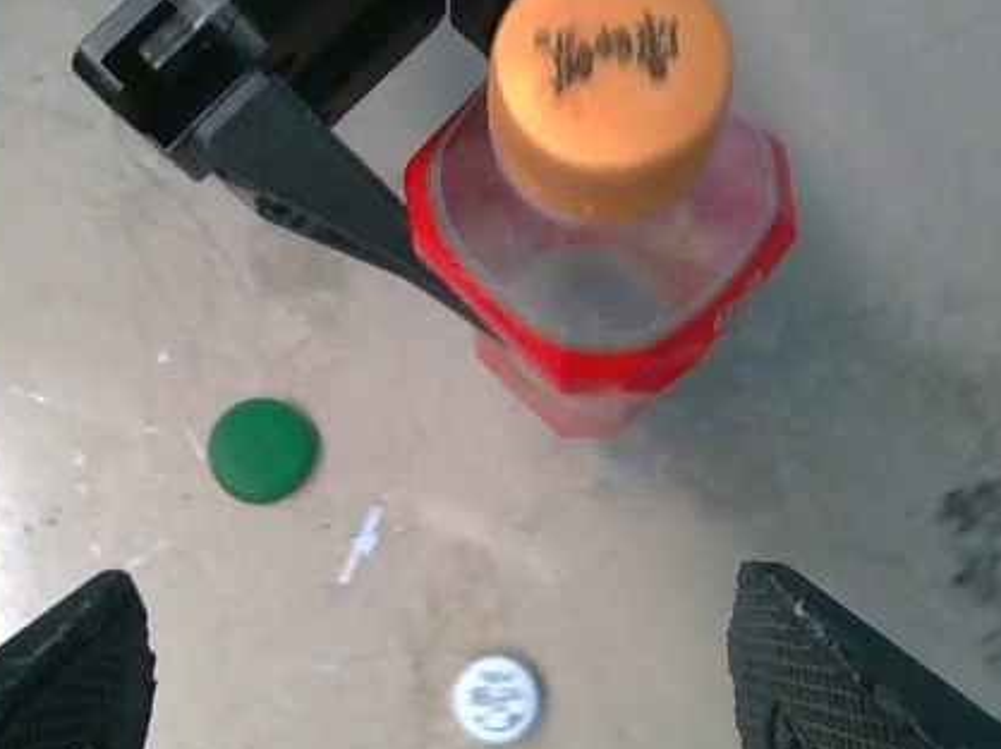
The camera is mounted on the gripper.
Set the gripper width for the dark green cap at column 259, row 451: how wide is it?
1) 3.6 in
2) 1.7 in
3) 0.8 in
2) 1.7 in
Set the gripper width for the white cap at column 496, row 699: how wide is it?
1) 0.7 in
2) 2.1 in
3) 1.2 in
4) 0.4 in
3) 1.2 in
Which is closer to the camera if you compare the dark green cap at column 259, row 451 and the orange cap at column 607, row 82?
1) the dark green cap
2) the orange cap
2) the orange cap
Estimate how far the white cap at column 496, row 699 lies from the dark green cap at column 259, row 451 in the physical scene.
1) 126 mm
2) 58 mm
1) 126 mm
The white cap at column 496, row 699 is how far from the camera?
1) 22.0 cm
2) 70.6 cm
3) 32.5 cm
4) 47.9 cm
3) 32.5 cm
